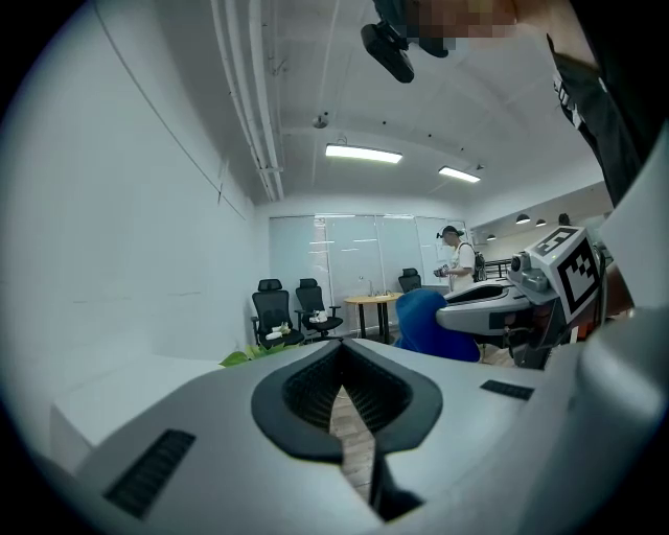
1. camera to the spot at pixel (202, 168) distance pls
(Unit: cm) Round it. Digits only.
101
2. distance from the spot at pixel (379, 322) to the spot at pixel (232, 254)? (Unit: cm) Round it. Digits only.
246
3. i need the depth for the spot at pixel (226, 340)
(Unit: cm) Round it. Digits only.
136
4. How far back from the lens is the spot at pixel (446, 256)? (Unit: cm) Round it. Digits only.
336
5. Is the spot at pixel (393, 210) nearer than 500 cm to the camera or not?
Yes
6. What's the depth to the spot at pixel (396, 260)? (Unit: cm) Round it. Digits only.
307
